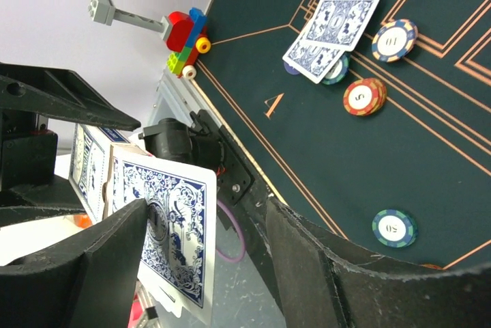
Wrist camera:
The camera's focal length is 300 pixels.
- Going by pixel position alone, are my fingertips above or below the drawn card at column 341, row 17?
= below
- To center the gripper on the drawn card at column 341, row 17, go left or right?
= right
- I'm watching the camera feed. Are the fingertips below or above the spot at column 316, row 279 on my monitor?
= above
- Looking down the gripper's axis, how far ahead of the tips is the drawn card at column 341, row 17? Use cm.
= 29.3
